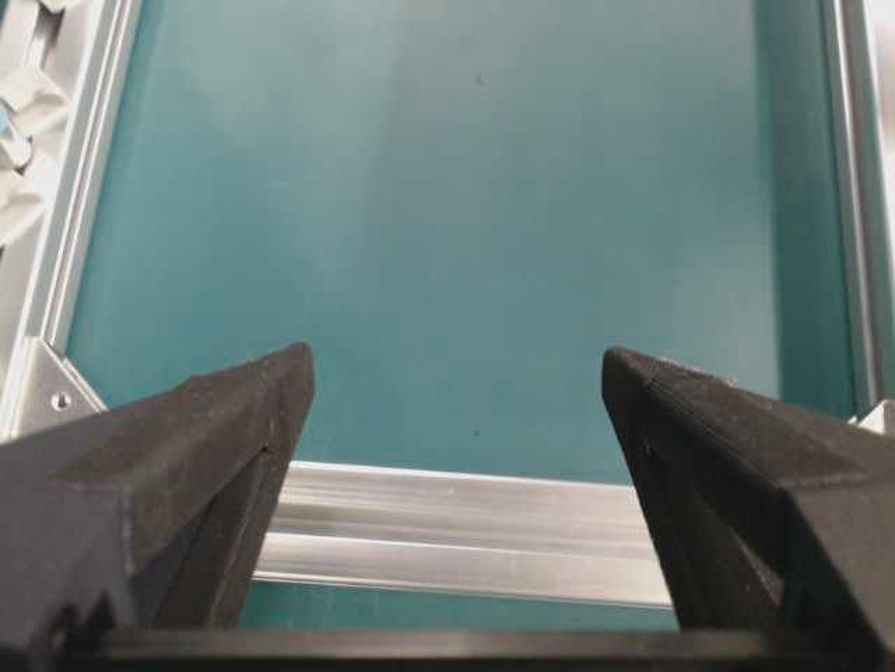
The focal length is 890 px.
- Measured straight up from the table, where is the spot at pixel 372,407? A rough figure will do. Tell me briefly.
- Measured up from the table, the spot at pixel 372,407 is at 0 cm.
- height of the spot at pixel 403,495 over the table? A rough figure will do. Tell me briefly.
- Measured up from the table, the spot at pixel 403,495 is at 3 cm.
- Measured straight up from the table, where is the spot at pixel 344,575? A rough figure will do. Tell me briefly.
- Relative to the table, the height of the spot at pixel 344,575 is 3 cm.
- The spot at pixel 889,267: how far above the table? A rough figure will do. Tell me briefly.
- The spot at pixel 889,267 is 2 cm above the table.
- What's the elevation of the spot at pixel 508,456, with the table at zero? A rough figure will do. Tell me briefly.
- The spot at pixel 508,456 is 0 cm above the table.
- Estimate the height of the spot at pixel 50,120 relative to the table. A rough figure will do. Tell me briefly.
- Measured up from the table, the spot at pixel 50,120 is at 3 cm.
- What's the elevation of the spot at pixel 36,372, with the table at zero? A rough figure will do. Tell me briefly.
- Measured up from the table, the spot at pixel 36,372 is at 2 cm.
